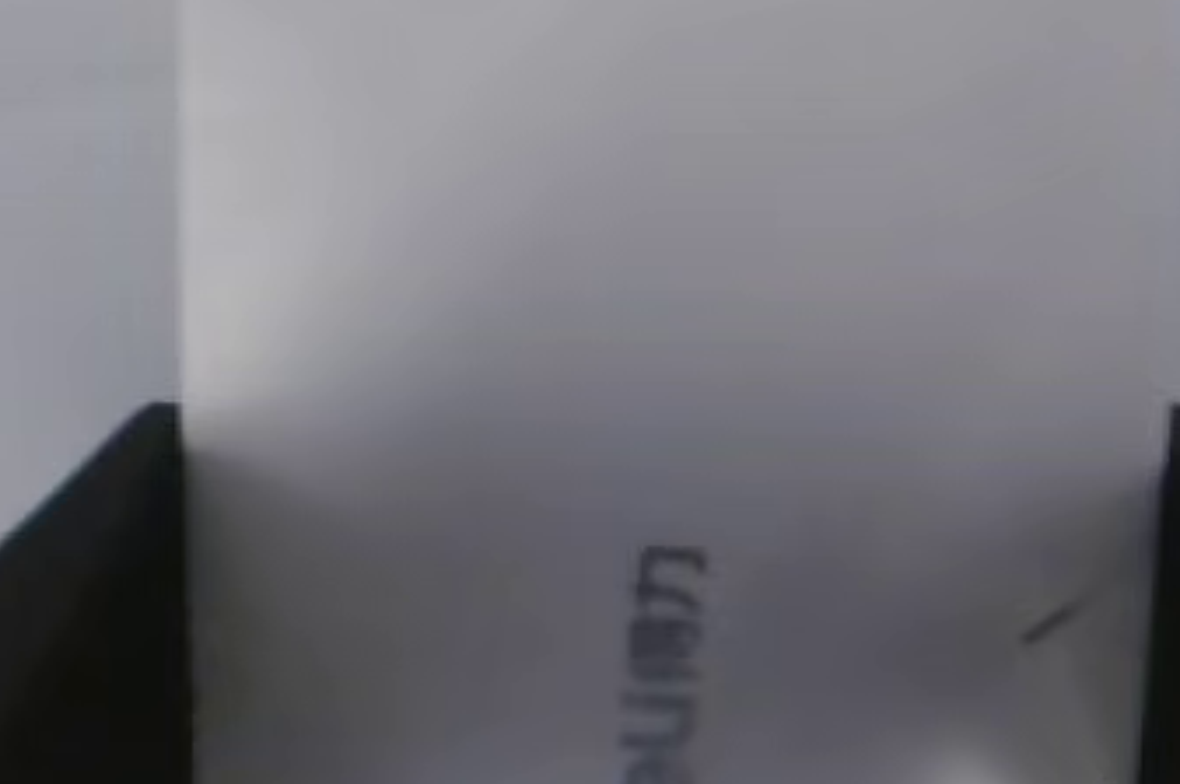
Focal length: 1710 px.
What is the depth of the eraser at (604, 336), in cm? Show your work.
Actual span ≈ 6.1 cm
Opposite edges: (183, 336), (1174, 336)
Apparent span = 1174 - 183 = 991 px
Depth = focal length * actual span / apparent span = 1710 * 6.1 / 991 = 10.5 cm
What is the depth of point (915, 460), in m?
0.106
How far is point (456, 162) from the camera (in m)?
0.105
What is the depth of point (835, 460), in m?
0.106
